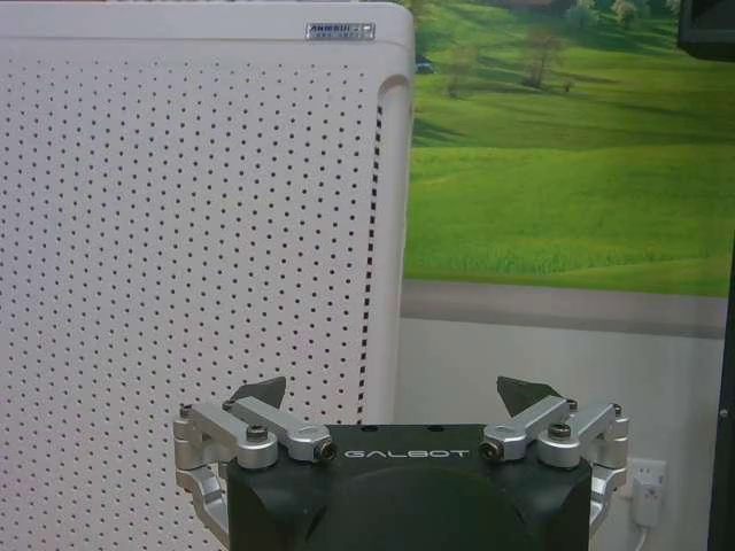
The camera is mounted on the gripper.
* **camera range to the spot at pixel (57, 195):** 490 millimetres
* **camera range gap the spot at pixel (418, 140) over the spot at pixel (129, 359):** 462 millimetres
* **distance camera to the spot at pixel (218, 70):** 464 millimetres
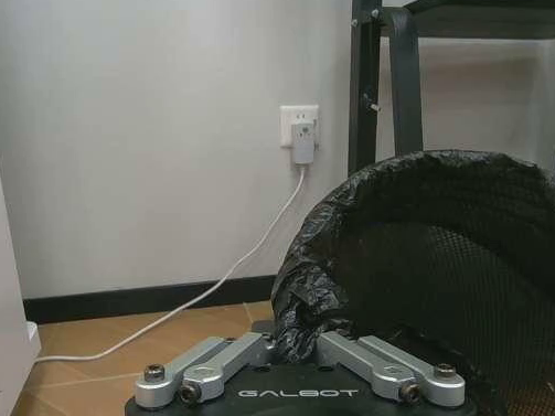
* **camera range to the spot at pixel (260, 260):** 976 millimetres
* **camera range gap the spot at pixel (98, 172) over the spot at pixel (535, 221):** 622 millimetres
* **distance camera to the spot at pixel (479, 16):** 720 millimetres
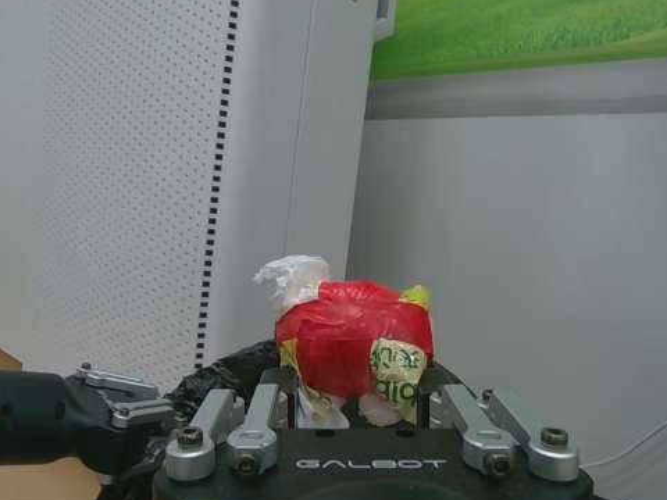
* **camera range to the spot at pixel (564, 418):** 926 millimetres
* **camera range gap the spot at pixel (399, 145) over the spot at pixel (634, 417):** 283 millimetres
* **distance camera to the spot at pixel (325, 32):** 786 millimetres
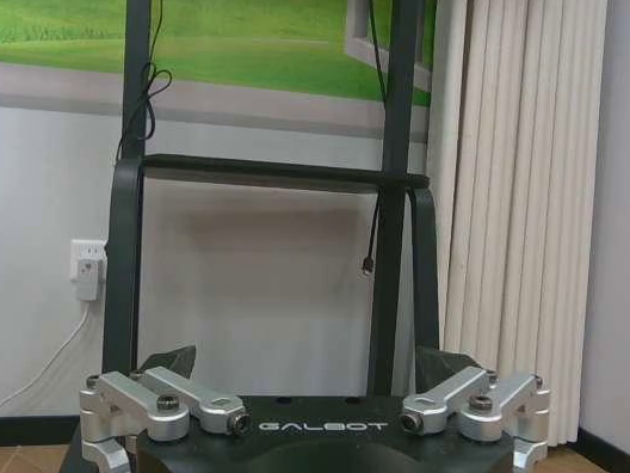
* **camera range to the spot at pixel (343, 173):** 750 millimetres
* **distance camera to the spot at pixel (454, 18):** 973 millimetres
